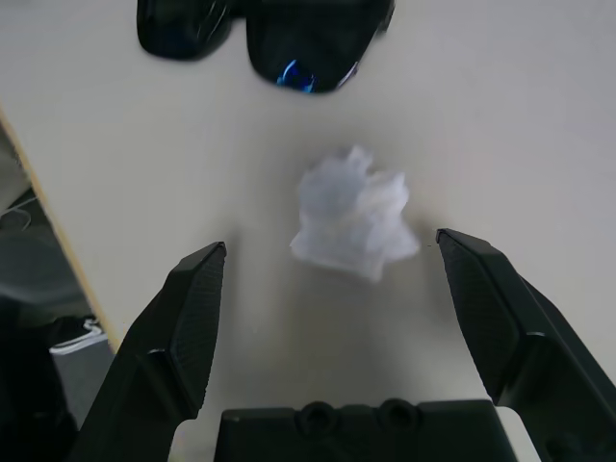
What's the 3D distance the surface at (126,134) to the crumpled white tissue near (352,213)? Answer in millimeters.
approx 126 mm
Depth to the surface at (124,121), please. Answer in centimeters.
19.9 cm.
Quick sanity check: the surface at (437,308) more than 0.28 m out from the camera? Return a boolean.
false
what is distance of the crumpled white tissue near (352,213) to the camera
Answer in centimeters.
Estimated at 16.0 cm.
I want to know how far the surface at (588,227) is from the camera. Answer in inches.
The surface at (588,227) sits about 5.6 in away.
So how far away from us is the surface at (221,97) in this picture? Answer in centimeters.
That's 19.3 cm.
